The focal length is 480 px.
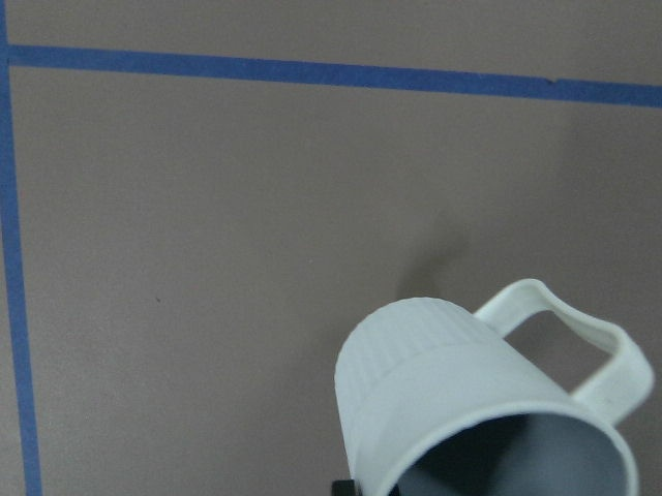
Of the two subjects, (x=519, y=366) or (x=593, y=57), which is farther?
(x=593, y=57)

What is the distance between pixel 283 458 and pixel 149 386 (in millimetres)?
86

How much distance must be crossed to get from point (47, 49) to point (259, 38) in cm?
10.3

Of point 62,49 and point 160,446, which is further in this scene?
point 160,446

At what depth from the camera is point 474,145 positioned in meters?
0.234

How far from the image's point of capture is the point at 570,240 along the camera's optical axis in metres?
0.243

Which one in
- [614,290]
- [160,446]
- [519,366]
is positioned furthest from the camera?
[160,446]

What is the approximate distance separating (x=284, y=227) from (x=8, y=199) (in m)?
0.144

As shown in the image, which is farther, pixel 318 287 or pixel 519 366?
pixel 318 287

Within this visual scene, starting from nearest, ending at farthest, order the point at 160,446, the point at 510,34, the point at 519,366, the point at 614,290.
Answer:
the point at 519,366, the point at 510,34, the point at 614,290, the point at 160,446

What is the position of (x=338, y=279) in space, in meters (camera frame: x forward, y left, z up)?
(0.252, -0.004, -0.015)

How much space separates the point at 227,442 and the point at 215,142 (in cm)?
16.8

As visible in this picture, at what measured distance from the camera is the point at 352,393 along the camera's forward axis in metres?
0.166

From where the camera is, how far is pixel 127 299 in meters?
0.258

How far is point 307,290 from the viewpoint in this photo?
254mm

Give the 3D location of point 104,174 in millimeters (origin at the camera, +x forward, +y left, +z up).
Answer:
(243, 115, 39)

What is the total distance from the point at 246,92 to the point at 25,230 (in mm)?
138

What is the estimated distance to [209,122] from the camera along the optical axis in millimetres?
236

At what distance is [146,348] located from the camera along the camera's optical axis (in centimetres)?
26.4

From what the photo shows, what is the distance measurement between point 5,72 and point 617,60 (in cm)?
29.3

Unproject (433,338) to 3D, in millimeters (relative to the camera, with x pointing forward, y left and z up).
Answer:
(165, -35, -30)

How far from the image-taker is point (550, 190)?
23.8 cm

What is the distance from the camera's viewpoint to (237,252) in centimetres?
25.0
